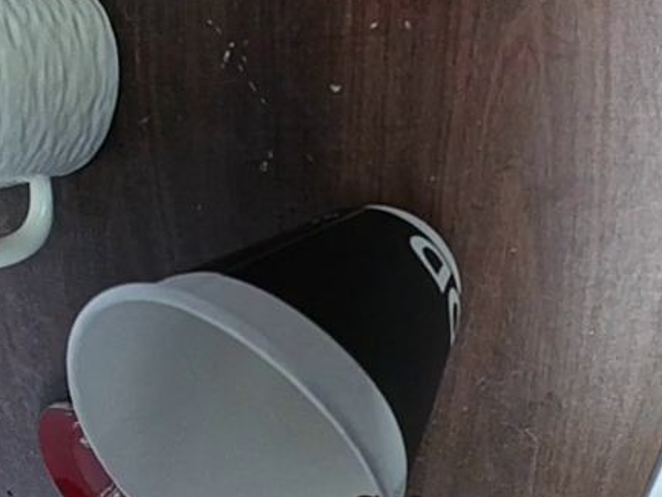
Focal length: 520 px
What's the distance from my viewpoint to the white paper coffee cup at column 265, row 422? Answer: The depth is 6.1 inches.
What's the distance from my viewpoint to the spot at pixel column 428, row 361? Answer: The depth is 4.9 inches.
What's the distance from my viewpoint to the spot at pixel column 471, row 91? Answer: The depth is 6.8 inches.
